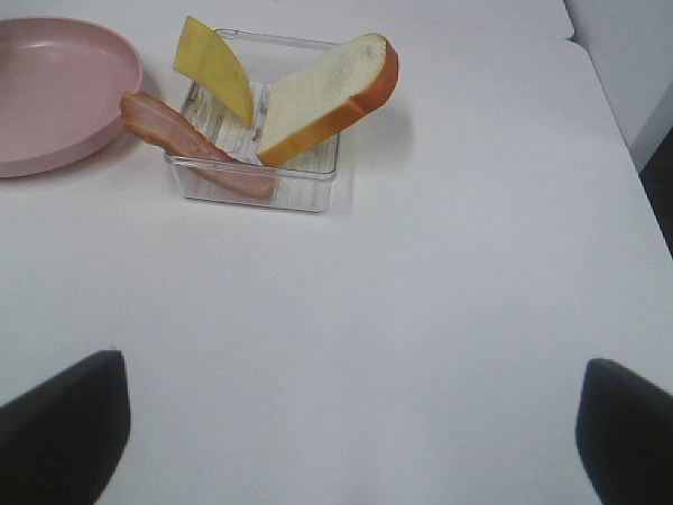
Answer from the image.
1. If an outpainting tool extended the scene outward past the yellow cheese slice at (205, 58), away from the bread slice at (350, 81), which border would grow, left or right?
Left
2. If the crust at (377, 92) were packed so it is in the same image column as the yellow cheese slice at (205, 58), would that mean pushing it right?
No
